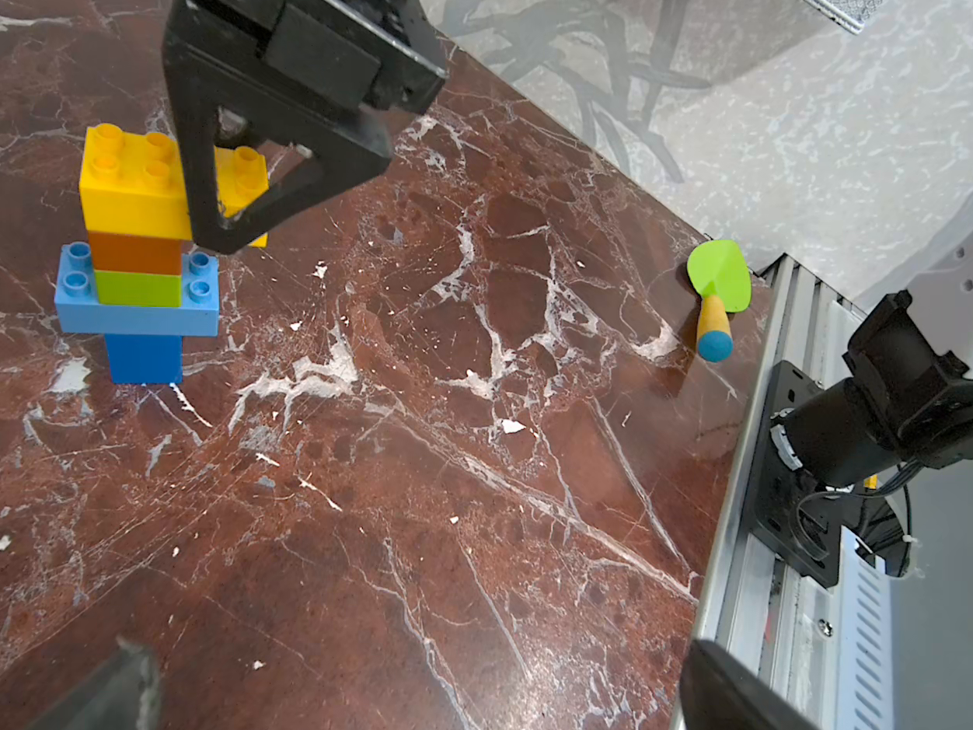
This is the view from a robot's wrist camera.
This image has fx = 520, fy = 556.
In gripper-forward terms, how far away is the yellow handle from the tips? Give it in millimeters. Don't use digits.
Three hundred twenty-three millimetres

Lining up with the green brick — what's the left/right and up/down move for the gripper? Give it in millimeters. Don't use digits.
One hundred seventeen millimetres to the left, then eighteen millimetres up

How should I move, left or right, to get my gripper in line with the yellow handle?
Right

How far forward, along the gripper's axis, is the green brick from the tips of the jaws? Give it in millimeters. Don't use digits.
One hundred forty-seven millimetres

